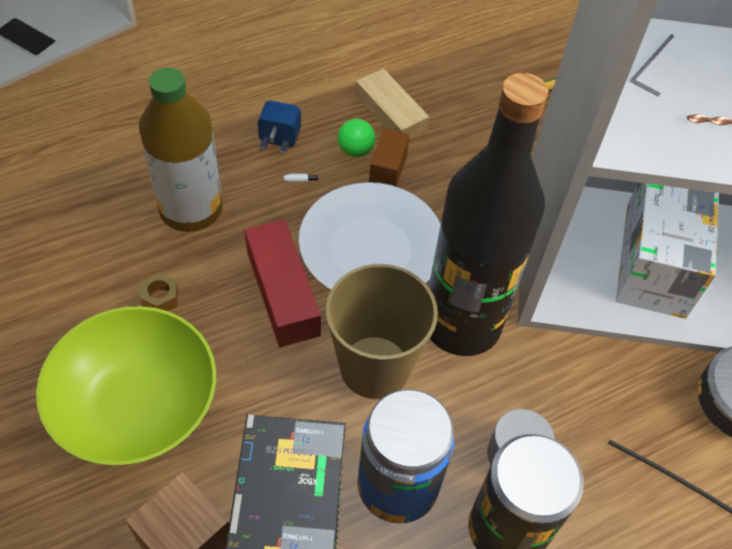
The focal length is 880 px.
Please determine whether the ball at [355, 137] is closer to the camera than the bottle at [489, 226]. Return JSON.
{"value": false}

Which is closer to the camera if you compare the block at [283, 284] and pixel [292, 548]? Return JSON.
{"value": "pixel [292, 548]"}

Which is nearer to us in this shot, pixel [528, 18] or pixel [175, 175]? Return JSON.
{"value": "pixel [175, 175]"}

I want the one farther from the camera, pixel [712, 394] or pixel [346, 186]. Return JSON.
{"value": "pixel [346, 186]"}

